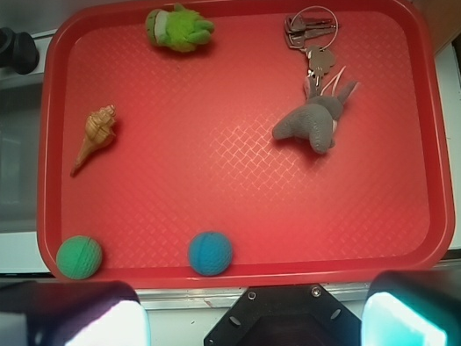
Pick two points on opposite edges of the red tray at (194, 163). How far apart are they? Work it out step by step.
Physical span: about 41.6 cm
Edges: (40, 148), (443, 130)
Span in the image = sqrt((443 - 40)^2 + (148 - 130)^2) = 403 px
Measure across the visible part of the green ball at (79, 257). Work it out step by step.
Physical span: about 3.9 cm
Edges: (57, 257), (101, 257)
Span in the image = 101 - 57 = 44 px
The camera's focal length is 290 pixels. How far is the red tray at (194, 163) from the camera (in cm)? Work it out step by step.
Depth = focal length * physical span / span in the image = 290 * 41.6 / 403 = 29.9 cm
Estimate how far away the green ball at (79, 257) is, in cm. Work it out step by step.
Depth = focal length * physical span / span in the image = 290 * 3.9 / 44 = 25.7 cm
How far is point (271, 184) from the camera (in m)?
0.30
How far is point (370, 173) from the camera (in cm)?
29.4
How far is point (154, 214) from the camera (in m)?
0.30
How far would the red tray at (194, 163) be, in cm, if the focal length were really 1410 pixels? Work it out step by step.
Depth = focal length * physical span / span in the image = 1410 * 41.6 / 403 = 145.5 cm
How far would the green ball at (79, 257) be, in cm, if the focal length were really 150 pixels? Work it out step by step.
Depth = focal length * physical span / span in the image = 150 * 3.9 / 44 = 13.3 cm
